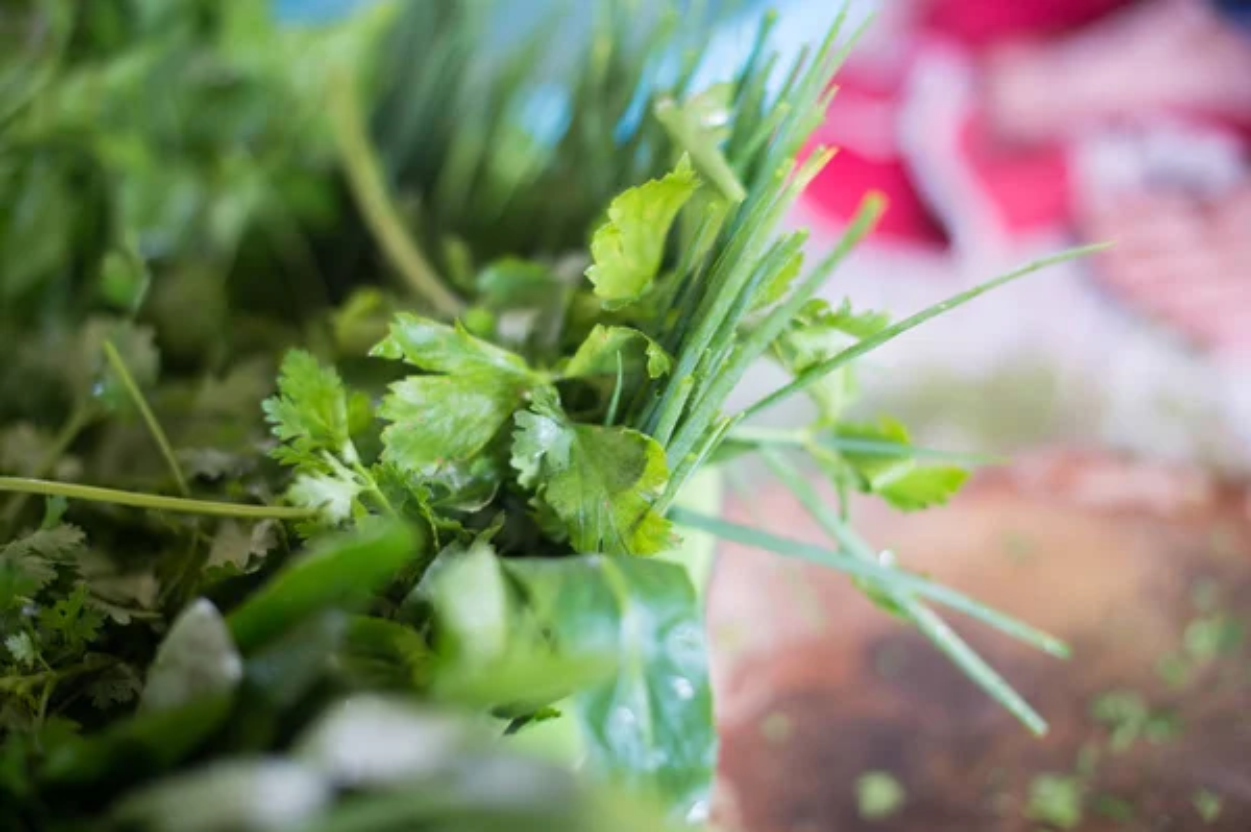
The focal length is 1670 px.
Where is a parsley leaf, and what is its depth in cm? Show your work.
Position in the image: (447, 393)
Edges: (386, 459), (493, 345)
Size in pixels = sqrt((493 - 386)^2 + (459 - 345)^2) = 156 px
Physical size: about 3.5 cm
Depth = focal length * physical size / size in pixels = 1670 * 3.5 / 156 = 37.5 cm
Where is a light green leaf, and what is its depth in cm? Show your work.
Position in the image: (499, 639)
Edges: (430, 570), (557, 699)
Size in pixels = sqrt((557 - 430)^2 + (699 - 570)^2) = 181 px
Physical size: about 3.4 cm
Depth = focal length * physical size / size in pixels = 1670 * 3.4 / 181 = 31.4 cm
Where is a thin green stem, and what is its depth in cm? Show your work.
Position in the image: (866, 574)
Edges: (674, 507), (1066, 649)
Size in pixels = sqrt((1066 - 674)^2 + (649 - 507)^2) = 417 px
Physical size: about 9.9 cm
Depth = focal length * physical size / size in pixels = 1670 * 9.9 / 417 = 39.6 cm
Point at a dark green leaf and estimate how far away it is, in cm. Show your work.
Position in the image: (326, 580)
Edges: (232, 632), (415, 532)
Size in pixels = sqrt((415 - 232)^2 + (632 - 532)^2) = 209 px
Physical size: about 4.0 cm
Depth = focal length * physical size / size in pixels = 1670 * 4.0 / 209 = 32.0 cm
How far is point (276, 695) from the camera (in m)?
0.309
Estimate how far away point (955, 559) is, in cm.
58.1
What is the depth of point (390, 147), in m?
0.592
